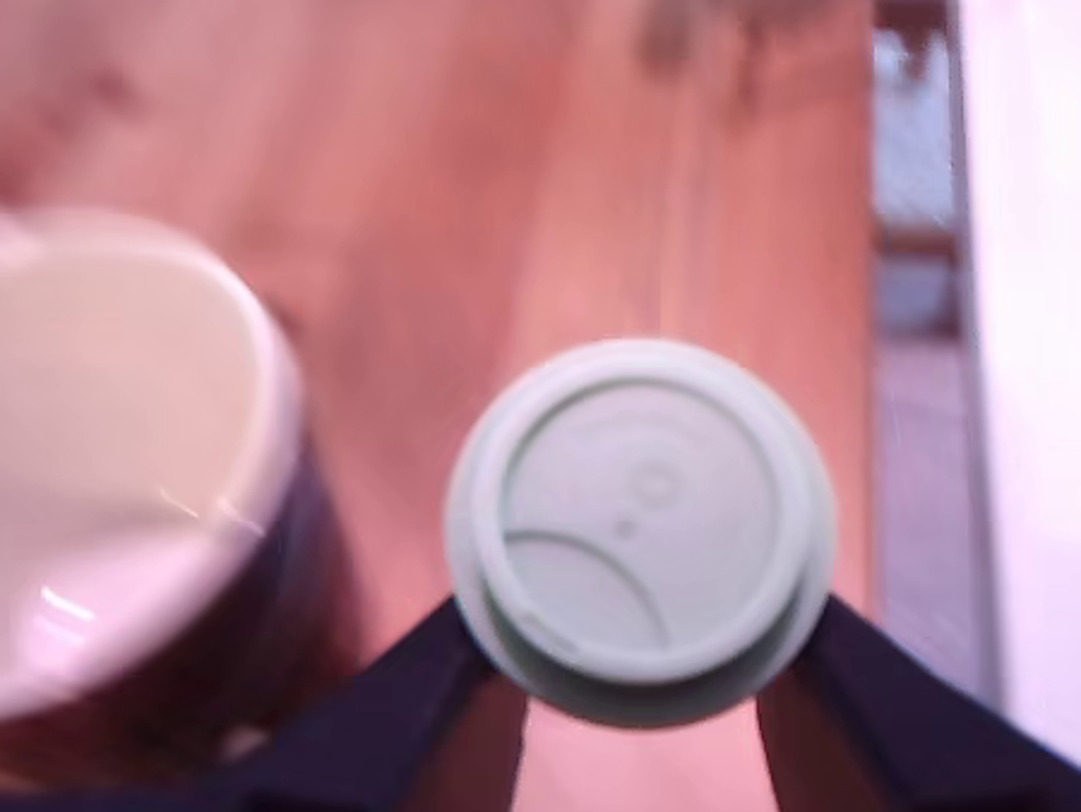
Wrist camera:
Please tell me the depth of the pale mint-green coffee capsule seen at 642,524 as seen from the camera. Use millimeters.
97
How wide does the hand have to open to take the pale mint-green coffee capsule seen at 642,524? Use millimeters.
35
